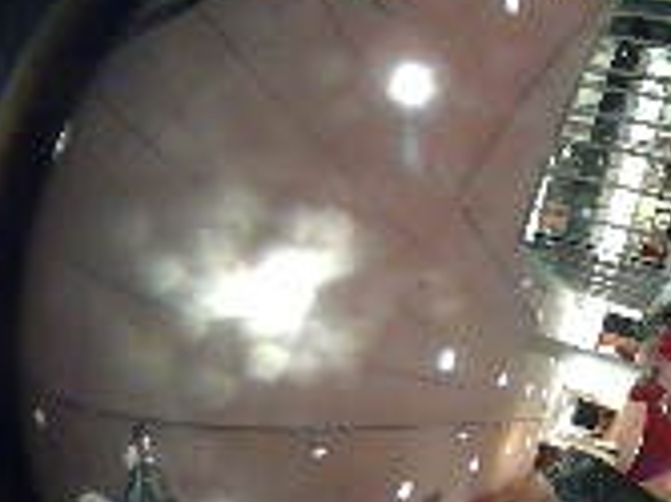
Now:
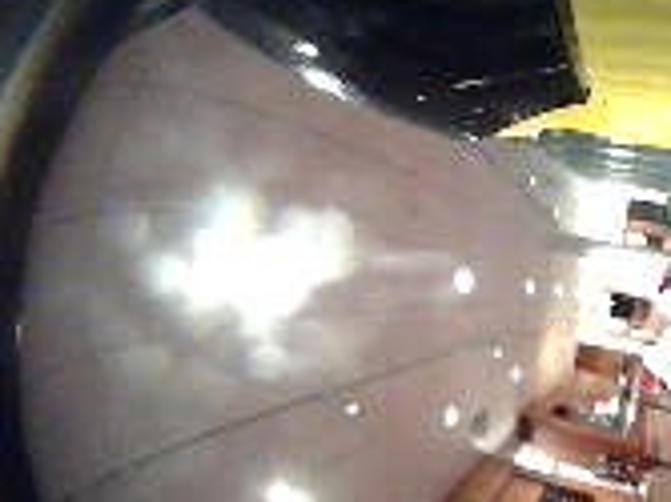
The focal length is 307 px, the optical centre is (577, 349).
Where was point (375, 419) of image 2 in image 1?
[336, 472]
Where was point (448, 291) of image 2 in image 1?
[427, 364]
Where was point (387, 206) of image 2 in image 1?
[397, 275]
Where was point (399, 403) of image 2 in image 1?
[361, 463]
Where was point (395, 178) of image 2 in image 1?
[411, 251]
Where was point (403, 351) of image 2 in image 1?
[376, 413]
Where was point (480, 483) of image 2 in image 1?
out of view
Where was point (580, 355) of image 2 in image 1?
[540, 455]
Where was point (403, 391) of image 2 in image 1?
[366, 453]
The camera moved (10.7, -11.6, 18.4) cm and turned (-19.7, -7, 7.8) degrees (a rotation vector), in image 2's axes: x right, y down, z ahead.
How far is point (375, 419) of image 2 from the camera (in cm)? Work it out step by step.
Same point in image 1: (336, 472)
Lens distortion: too large to triangulate
Depth: about 249.1 cm
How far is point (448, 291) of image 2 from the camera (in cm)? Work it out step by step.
Same point in image 1: (427, 364)
Lens distortion: too large to triangulate
Depth: about 314.2 cm
